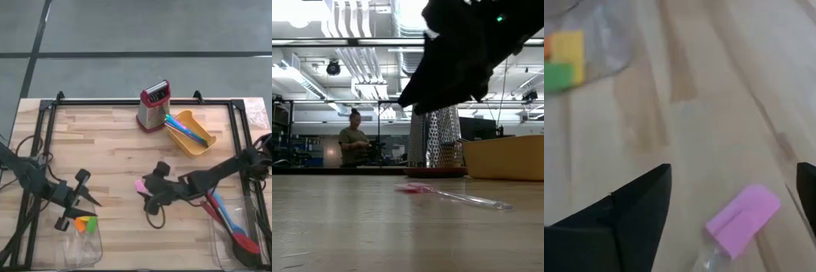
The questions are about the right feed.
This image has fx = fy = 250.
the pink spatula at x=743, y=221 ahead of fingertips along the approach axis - 6.0 cm
